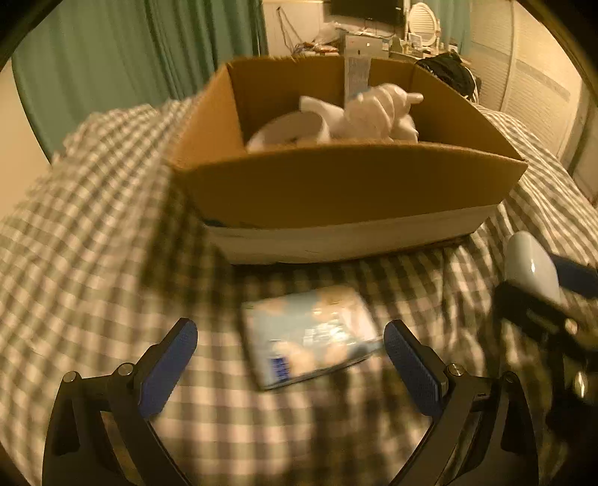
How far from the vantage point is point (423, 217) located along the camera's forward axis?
0.395 ft

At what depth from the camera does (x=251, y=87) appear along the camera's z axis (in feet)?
0.629

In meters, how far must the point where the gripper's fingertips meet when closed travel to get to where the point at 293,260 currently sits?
0.035

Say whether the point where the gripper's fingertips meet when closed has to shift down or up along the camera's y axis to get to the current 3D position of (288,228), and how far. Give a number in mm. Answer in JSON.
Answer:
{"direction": "up", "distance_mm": 49}

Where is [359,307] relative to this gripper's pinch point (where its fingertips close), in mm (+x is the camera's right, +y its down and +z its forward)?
(43, -2, 6)

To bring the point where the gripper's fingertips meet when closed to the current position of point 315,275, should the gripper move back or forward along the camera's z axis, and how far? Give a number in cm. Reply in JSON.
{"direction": "forward", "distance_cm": 4.1}

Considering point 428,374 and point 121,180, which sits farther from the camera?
point 121,180

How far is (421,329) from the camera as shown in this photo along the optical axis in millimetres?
145

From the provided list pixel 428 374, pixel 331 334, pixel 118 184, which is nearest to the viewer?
pixel 428 374

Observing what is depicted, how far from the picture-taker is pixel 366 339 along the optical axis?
0.126 meters

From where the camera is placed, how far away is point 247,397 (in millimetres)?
110

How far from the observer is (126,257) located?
124 mm

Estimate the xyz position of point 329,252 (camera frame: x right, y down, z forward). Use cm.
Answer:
(2.4, -0.2, 14.0)

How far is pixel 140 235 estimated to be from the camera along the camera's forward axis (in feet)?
0.448

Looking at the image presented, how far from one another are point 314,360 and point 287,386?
0.026m

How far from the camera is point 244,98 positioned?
0.661ft

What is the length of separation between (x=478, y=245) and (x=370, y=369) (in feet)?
0.504

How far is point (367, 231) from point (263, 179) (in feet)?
0.225

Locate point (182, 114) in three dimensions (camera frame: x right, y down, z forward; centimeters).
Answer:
(-16.7, -21.9, 28.0)

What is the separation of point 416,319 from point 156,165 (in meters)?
0.267

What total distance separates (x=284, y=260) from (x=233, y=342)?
0.062 meters

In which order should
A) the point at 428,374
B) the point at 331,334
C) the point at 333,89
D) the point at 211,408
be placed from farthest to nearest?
the point at 333,89 > the point at 331,334 > the point at 211,408 > the point at 428,374

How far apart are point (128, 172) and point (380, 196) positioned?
0.239 meters

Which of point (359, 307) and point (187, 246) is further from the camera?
point (187, 246)

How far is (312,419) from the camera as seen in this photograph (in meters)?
0.109

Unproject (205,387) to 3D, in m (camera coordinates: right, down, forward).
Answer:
(-0.046, 0.072, 0.104)
